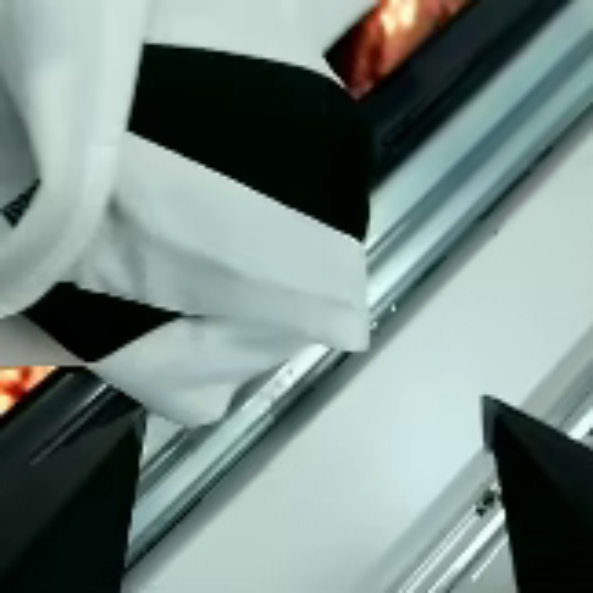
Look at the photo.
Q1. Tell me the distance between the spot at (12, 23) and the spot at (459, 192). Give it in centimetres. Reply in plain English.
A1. The Euclidean distance from the spot at (12, 23) to the spot at (459, 192) measures 17.2 centimetres.

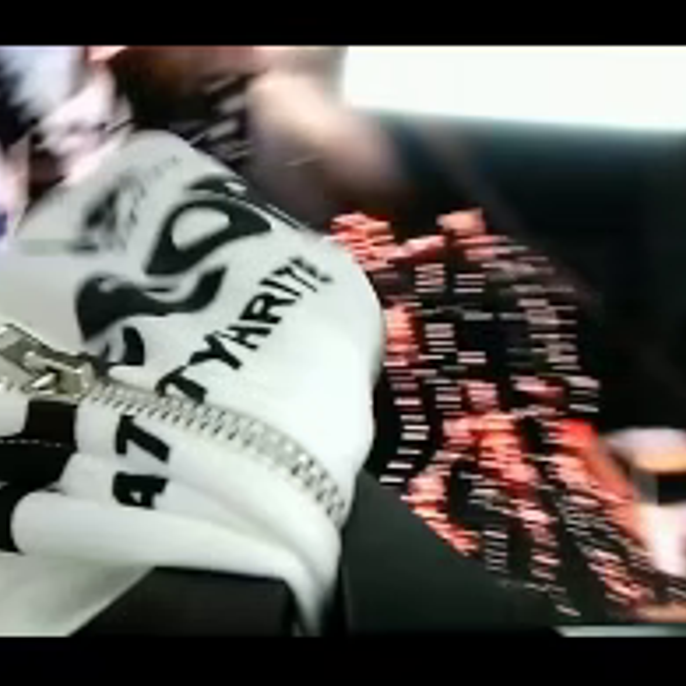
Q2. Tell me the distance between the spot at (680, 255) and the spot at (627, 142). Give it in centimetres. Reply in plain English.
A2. The Euclidean distance from the spot at (680, 255) to the spot at (627, 142) measures 6.4 centimetres.

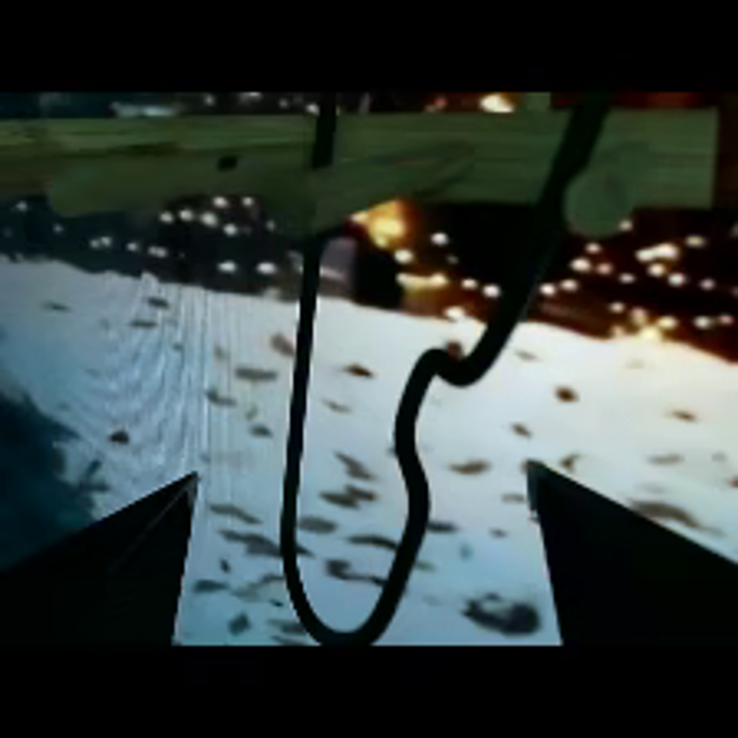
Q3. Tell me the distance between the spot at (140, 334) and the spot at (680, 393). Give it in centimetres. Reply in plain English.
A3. The Euclidean distance from the spot at (140, 334) to the spot at (680, 393) measures 16.5 centimetres.

